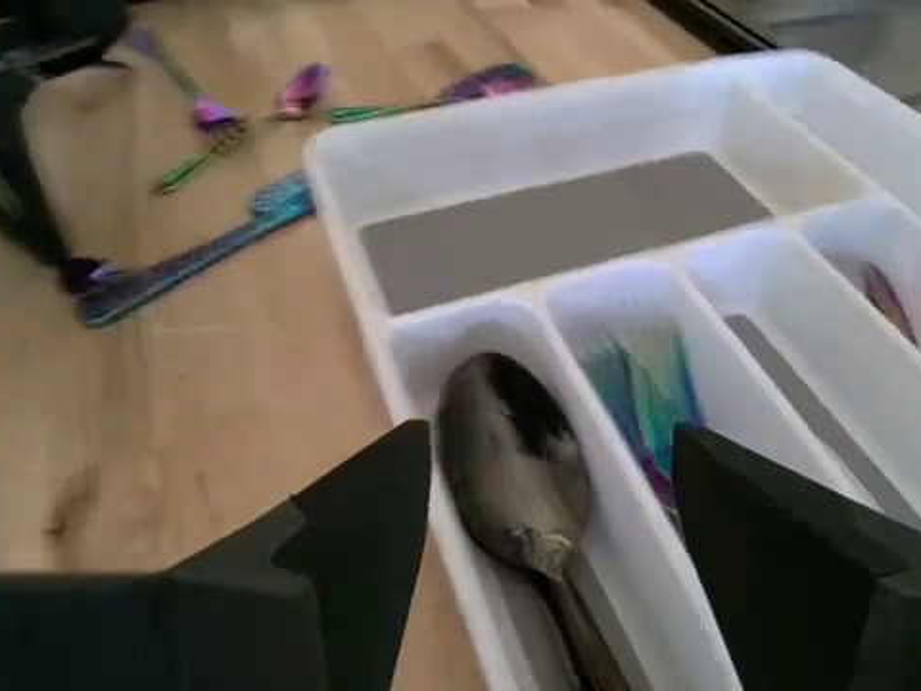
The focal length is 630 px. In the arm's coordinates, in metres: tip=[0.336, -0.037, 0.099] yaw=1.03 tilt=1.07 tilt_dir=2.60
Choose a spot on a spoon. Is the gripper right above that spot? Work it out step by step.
Spoon: at (511, 471)
Spot straight below the gripper: (530, 640)
Error right in the image: about -0.006 m
Error up in the image: about 0.041 m
Image right, in the arm's axes = (cos(yaw), sin(yaw)) = (cos(1.03), sin(1.03)) = (0.515, 0.857)
Image up, in the arm's axes = (-sin(yaw), cos(yaw)) = (-0.857, 0.515)
Move = error right * image right + error up * image up = -0.006 * (0.515, 0.857) + 0.041 * (-0.857, 0.515) = (-0.038, 0.016) m
New position = tip + move = (0.336, -0.037) + (-0.038, 0.016) = (0.298, -0.021) m
Distance to move = sqrt((-0.038)^2 + 0.016^2) = 0.041 m
Lined up (within 0.02 m)? 0.041 >= 0.02, so no
